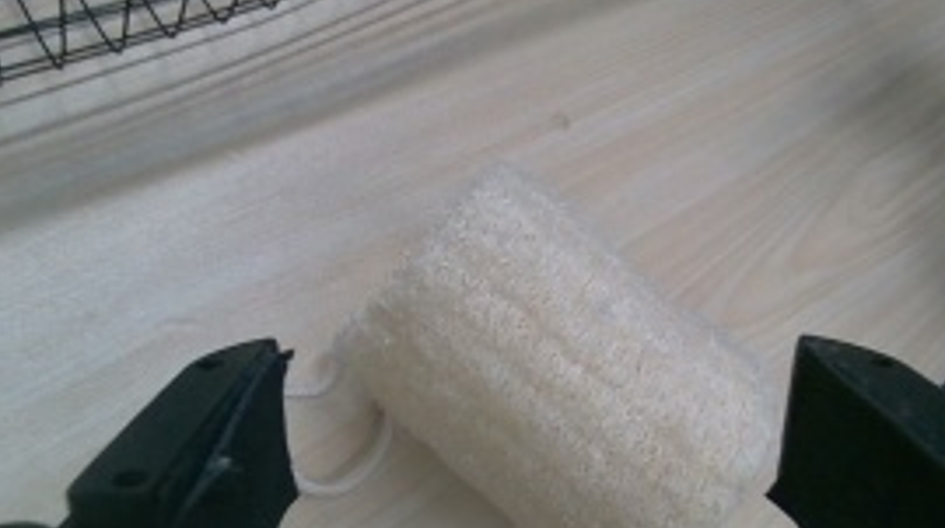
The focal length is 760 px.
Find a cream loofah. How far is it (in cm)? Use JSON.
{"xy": [572, 393], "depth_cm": 14.4}
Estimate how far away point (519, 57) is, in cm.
22.8
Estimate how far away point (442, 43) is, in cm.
21.7
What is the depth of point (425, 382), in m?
0.147
